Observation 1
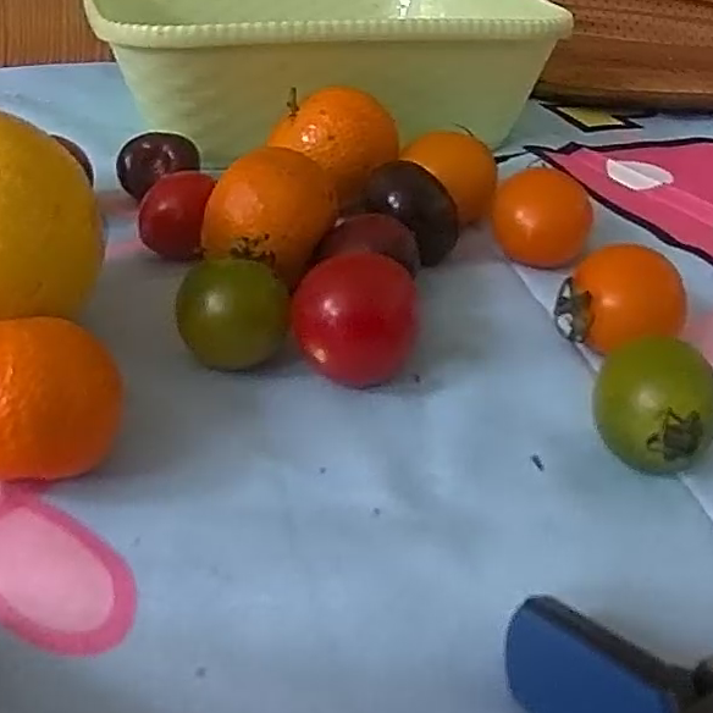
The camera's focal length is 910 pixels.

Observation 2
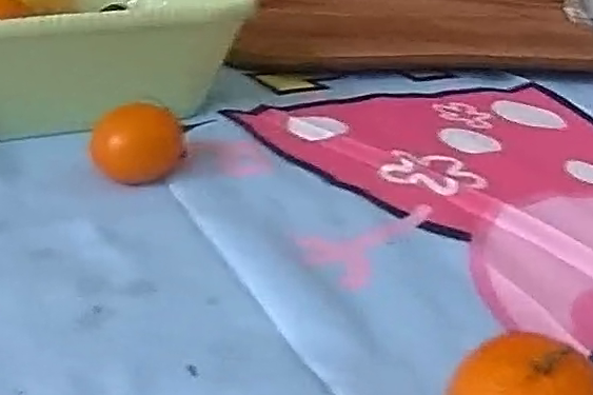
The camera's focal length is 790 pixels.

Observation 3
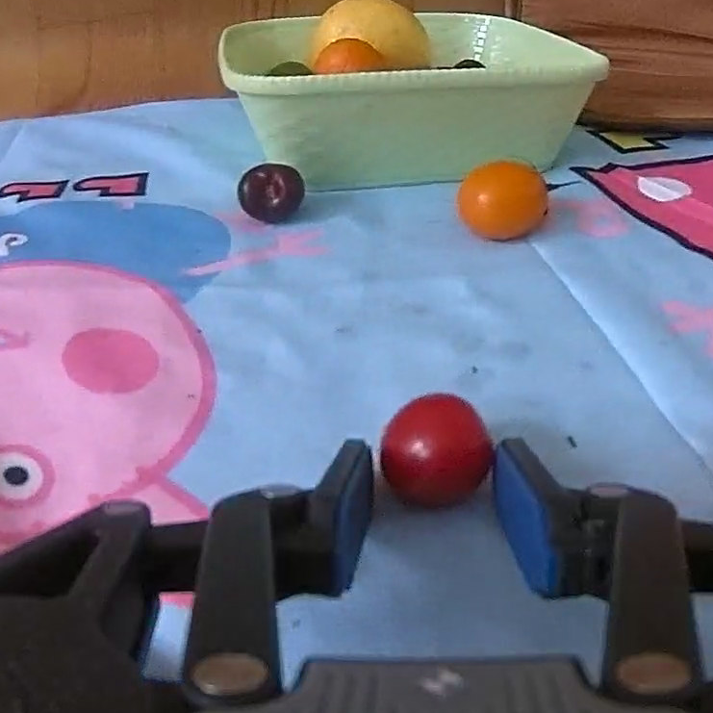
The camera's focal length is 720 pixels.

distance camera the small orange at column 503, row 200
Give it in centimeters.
26.0 cm
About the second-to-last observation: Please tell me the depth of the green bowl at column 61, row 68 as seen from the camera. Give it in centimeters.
29.3 cm
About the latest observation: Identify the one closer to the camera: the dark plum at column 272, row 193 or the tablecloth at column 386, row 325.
The tablecloth
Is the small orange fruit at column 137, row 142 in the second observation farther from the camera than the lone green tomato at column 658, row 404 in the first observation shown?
Yes
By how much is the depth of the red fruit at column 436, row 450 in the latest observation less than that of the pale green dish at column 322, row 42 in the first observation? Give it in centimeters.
12.0 cm
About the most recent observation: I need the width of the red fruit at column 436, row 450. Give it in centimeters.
2.5 cm
